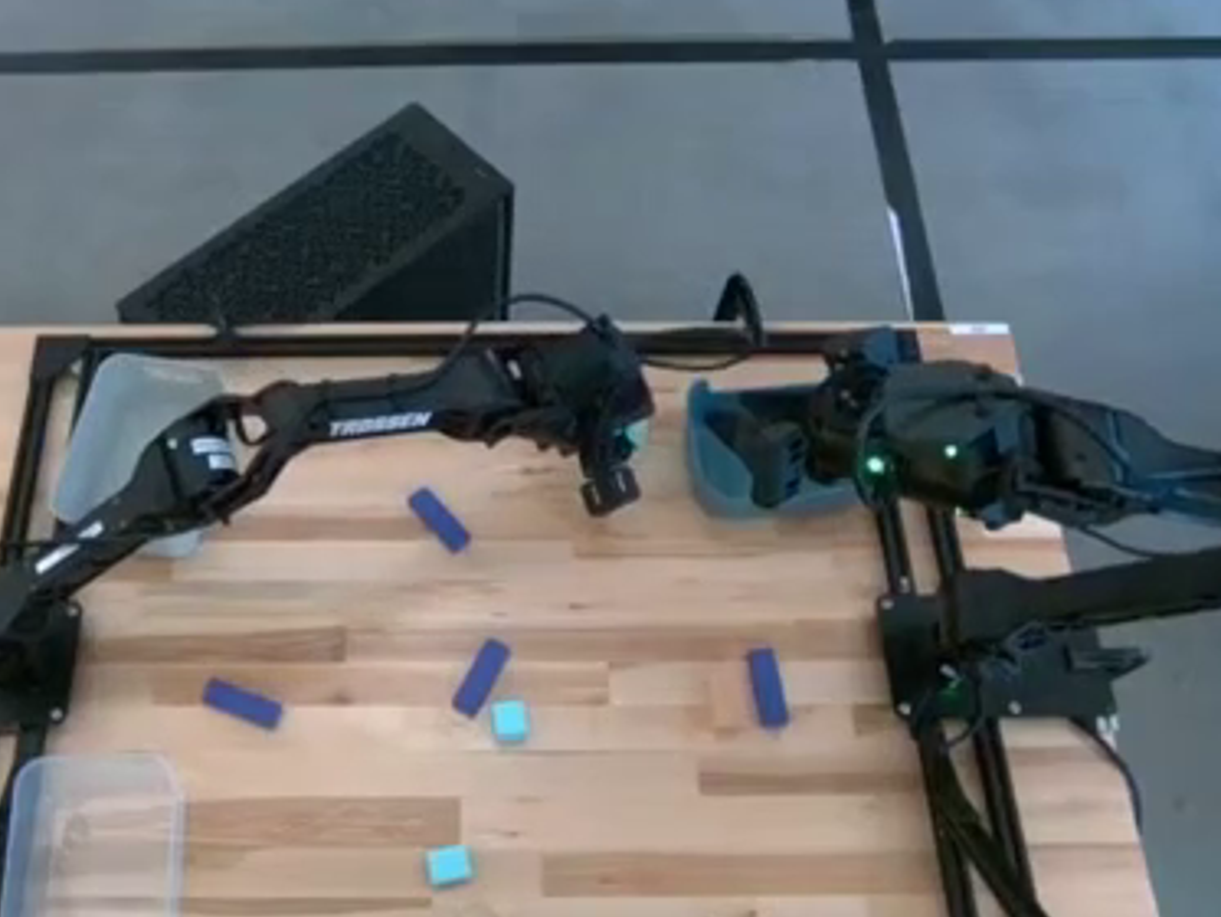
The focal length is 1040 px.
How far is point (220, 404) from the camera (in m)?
0.840
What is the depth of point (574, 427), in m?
0.985
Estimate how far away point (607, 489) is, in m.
1.013
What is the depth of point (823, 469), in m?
0.751
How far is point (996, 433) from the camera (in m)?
0.631
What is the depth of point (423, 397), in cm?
87.1
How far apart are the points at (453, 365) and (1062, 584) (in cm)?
54.0
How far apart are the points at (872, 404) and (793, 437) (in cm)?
6.3
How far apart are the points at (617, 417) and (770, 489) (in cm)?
29.6
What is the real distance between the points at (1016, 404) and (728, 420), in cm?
20.7
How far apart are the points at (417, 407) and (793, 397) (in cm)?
30.0
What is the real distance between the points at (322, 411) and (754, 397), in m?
0.343
